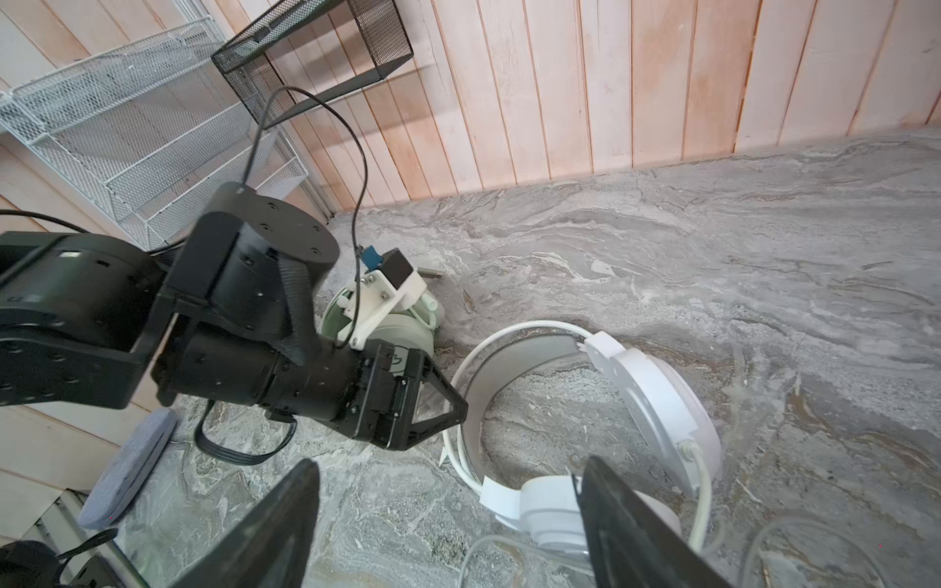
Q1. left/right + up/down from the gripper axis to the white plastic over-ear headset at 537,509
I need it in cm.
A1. 6.0 right, then 12.7 down

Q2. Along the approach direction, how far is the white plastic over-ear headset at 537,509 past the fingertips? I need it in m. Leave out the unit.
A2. 0.067

